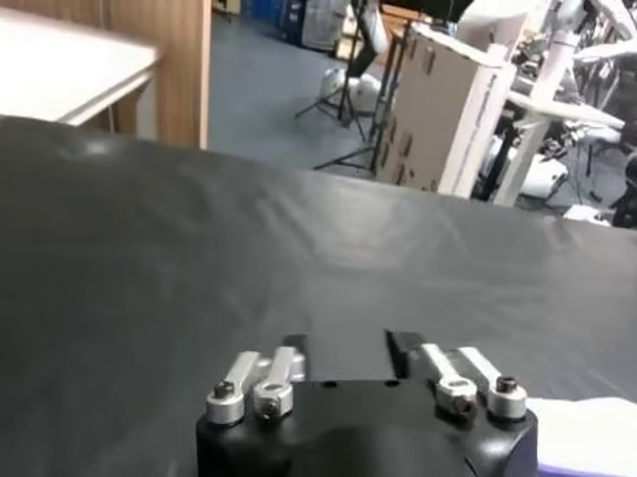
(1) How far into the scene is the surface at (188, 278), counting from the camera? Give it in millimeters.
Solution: Approx. 323 millimeters
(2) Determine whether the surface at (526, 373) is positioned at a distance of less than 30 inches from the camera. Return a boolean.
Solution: True
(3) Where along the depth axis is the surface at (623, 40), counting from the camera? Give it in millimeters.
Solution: Approx. 2230 millimeters
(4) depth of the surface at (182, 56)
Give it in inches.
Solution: Approx. 37.1 inches
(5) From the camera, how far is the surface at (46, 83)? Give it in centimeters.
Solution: Approx. 63.5 centimeters
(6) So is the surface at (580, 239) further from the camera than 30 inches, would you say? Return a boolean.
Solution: False
